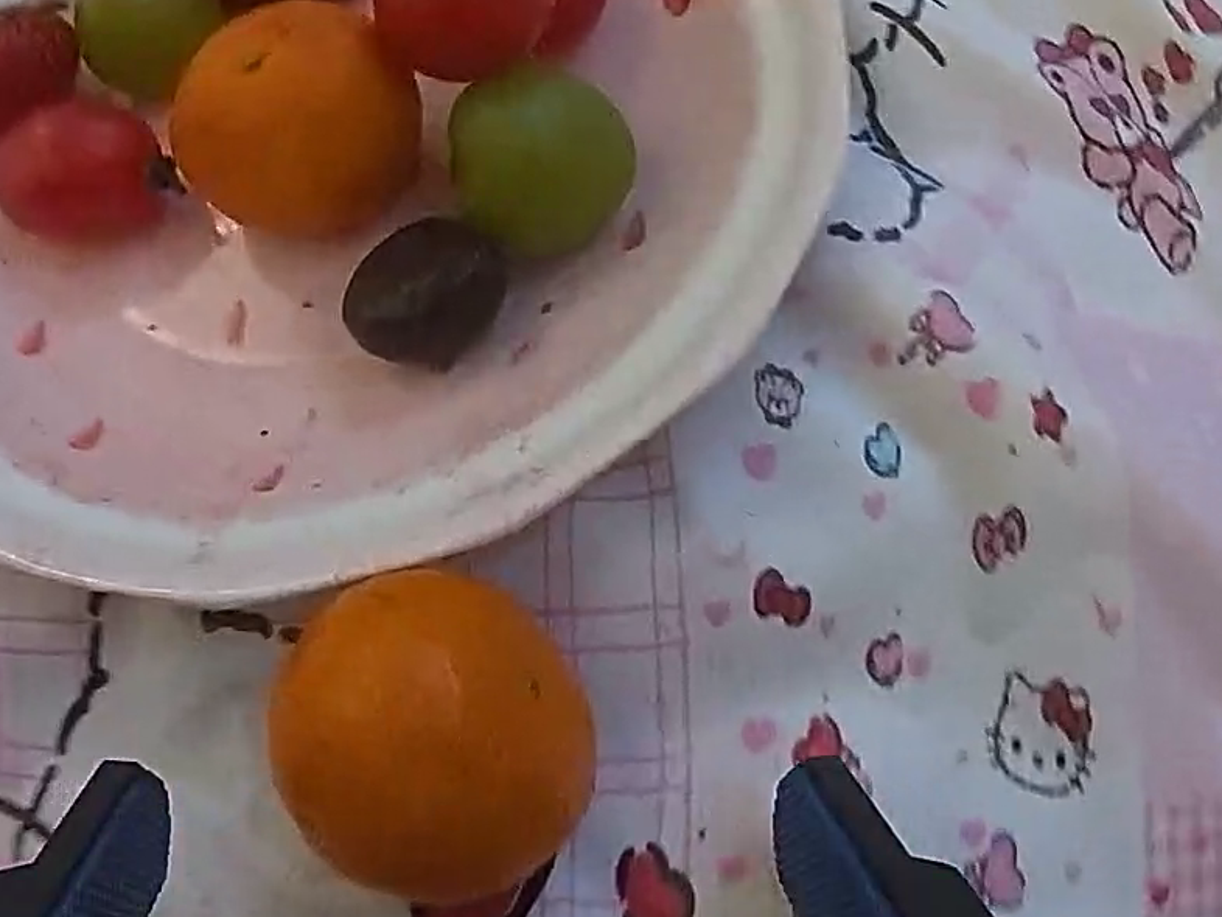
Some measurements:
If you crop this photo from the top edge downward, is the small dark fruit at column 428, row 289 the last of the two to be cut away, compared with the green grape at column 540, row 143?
yes
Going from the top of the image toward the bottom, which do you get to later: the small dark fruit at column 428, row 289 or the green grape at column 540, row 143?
the small dark fruit
